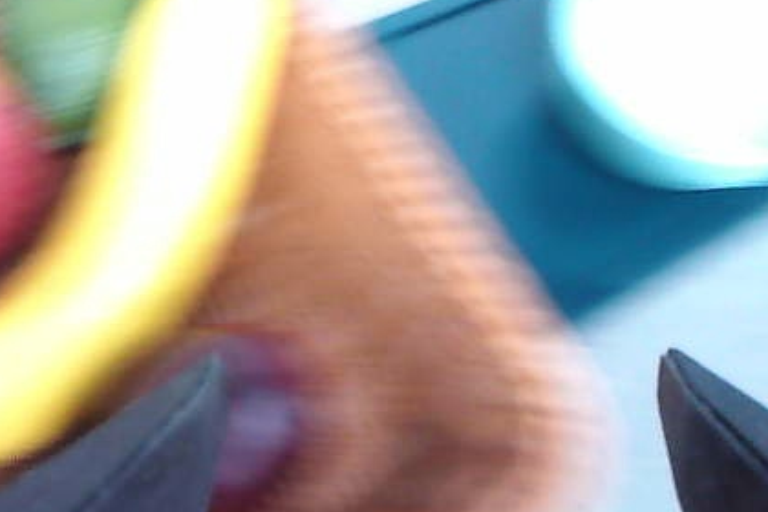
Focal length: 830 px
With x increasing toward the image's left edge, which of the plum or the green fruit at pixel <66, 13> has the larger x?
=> the green fruit
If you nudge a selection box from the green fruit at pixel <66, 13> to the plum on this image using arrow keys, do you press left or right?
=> right
